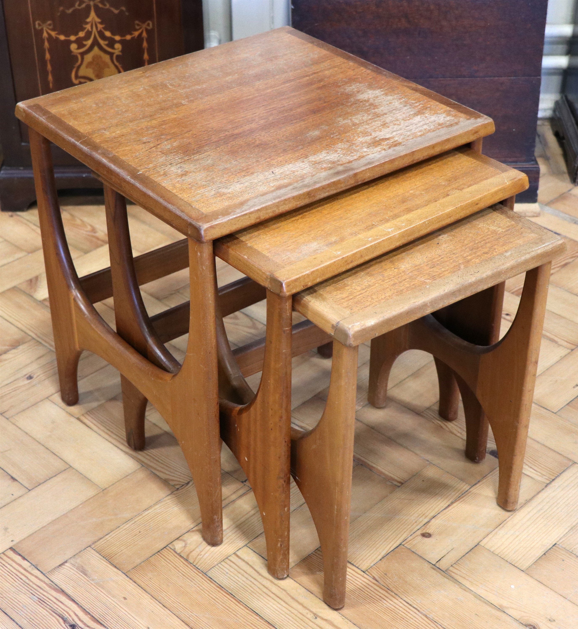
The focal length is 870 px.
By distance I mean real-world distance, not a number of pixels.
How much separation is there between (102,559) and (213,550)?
0.60 ft

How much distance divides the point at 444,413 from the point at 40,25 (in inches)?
52.5

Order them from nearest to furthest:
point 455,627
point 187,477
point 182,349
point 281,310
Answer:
1. point 281,310
2. point 455,627
3. point 187,477
4. point 182,349

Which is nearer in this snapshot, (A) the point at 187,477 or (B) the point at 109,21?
(A) the point at 187,477

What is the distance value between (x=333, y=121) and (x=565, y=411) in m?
0.79

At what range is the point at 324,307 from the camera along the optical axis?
1110 millimetres

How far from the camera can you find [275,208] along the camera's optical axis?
3.81 feet

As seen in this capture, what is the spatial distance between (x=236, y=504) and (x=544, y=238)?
0.71 m

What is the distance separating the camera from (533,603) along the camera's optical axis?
4.47 feet

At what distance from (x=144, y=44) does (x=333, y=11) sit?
0.48m

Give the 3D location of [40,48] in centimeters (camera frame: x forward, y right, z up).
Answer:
(213, -61, 65)

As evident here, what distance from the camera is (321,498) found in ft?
4.18

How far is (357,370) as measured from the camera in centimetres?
174

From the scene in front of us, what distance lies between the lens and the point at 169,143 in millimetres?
1290

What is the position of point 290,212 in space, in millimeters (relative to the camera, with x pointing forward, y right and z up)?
(1230, 2, 145)

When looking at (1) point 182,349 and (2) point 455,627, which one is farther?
(1) point 182,349

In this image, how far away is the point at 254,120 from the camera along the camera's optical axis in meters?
1.36

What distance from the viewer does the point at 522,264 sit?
120cm

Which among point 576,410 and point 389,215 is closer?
point 389,215

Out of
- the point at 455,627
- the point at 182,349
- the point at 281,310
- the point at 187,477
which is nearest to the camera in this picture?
the point at 281,310

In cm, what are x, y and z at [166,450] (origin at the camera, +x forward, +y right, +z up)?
(166, -23, -26)

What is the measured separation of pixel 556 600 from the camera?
4.48 feet

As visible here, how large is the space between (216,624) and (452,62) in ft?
4.94
